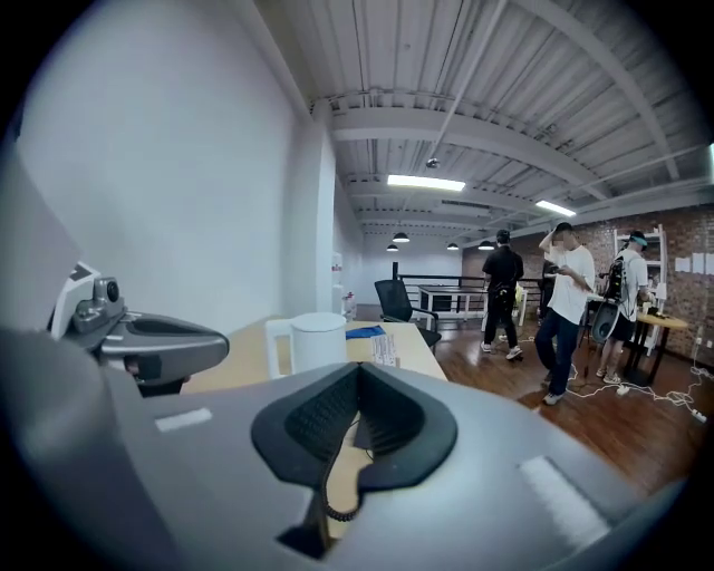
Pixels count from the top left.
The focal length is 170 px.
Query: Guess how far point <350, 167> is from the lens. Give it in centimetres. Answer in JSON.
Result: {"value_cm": 271}
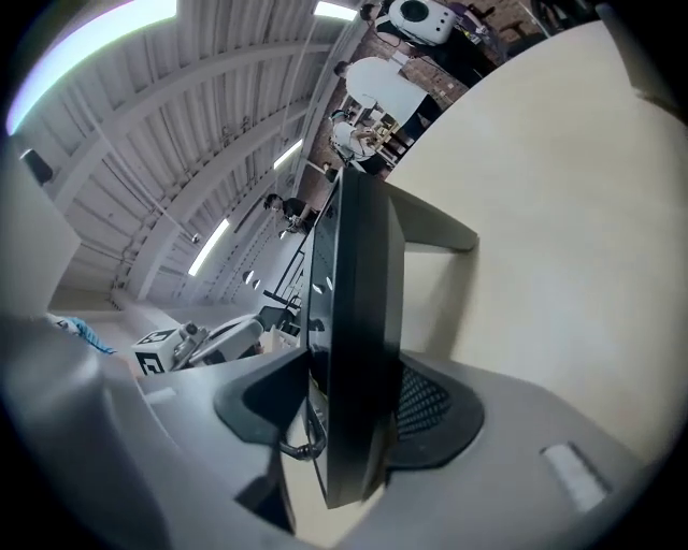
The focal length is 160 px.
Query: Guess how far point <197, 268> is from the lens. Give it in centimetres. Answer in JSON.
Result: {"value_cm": 214}
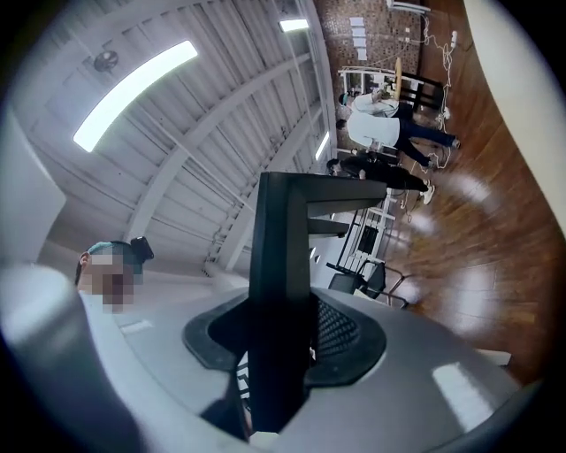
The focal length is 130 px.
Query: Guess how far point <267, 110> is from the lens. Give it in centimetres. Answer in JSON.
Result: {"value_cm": 211}
